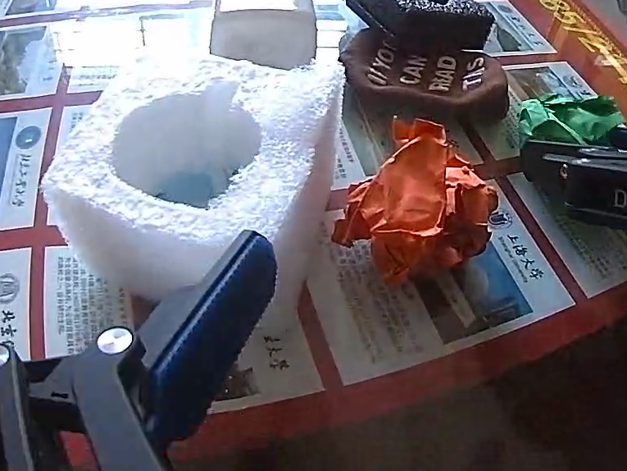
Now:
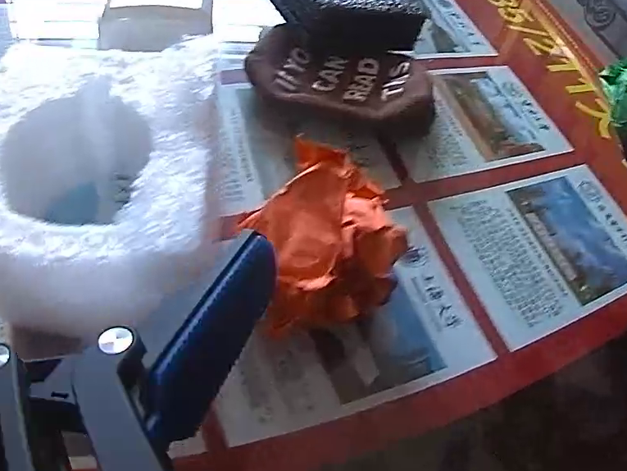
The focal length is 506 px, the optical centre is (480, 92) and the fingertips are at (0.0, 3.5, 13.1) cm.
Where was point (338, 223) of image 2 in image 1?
[441, 184]
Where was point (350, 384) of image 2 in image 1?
[451, 326]
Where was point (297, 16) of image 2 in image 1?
[381, 20]
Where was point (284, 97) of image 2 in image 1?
[377, 89]
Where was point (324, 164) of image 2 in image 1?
[425, 136]
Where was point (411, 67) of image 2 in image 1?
[486, 62]
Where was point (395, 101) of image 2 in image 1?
[475, 89]
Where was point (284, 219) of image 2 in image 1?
[396, 183]
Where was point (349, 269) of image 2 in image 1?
[452, 223]
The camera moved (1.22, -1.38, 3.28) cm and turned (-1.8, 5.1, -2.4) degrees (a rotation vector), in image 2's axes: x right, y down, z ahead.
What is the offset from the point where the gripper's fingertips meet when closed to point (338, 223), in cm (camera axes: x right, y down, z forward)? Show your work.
In image 1: (441, 184)
Lens distortion: too large to triangulate
Depth ≈ 14.1 cm
Right of the camera ≈ -4.2 cm
Down from the camera ≈ 3.8 cm
Offset = (right, down, depth) − fingertips = (-4.2, 3.8, 14.1) − (0.0, 3.5, 13.1) = (-4.2, 0.3, 1.0) cm
Between the fingers? maybe
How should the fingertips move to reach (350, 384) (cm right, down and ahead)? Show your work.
In image 1: (451, 326)
Lens distortion: too large to triangulate
Depth ≈ 13.8 cm
Right of the camera ≈ -4.2 cm
Down from the camera ≈ 9.3 cm
Offset = (right, down, depth) − fingertips = (-4.2, 9.3, 13.8) − (0.0, 3.5, 13.1) = (-4.2, 5.8, 0.7) cm
Between the fingers? no
